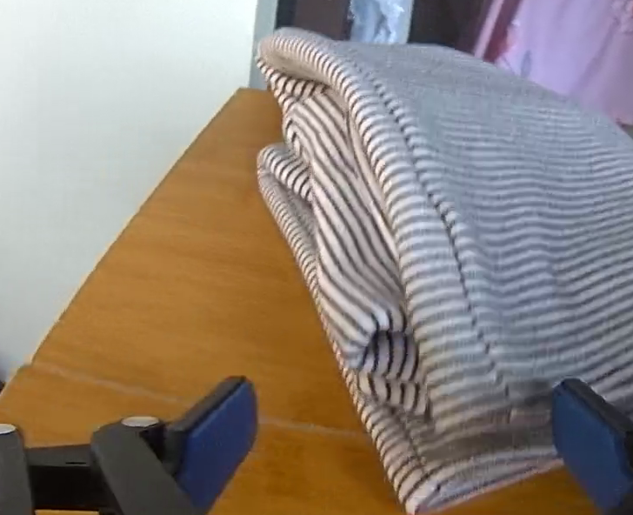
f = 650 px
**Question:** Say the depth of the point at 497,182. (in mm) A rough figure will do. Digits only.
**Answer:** 198

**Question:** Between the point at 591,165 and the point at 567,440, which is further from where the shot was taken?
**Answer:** point at 591,165

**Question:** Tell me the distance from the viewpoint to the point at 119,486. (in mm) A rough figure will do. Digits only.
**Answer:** 83

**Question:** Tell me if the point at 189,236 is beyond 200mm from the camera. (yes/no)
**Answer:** Yes

